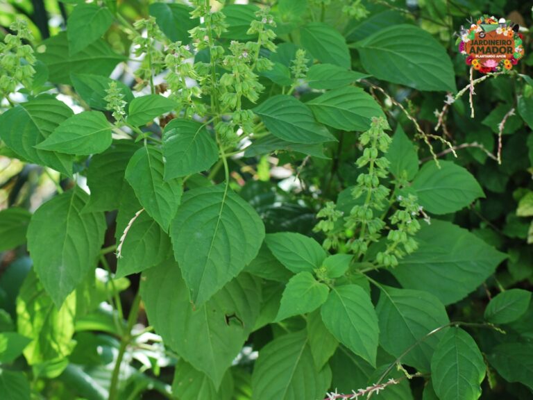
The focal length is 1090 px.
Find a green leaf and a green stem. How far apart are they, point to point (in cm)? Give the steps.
Green leaf: pixel (200, 318), depth ≈ 110.7 cm
Green stem: pixel (123, 347), depth ≈ 126.6 cm
Offset in the image plane ≈ 10.1 cm
Depth offset = 126.6 - 110.7 = 15.9 cm
Straight-line distance = √(offset in the image plane² + depth offset²) = √(10.1² + 15.9²) = 18.8 cm
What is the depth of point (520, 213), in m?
1.217
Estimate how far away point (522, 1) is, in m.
1.258
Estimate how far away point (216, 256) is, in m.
1.017
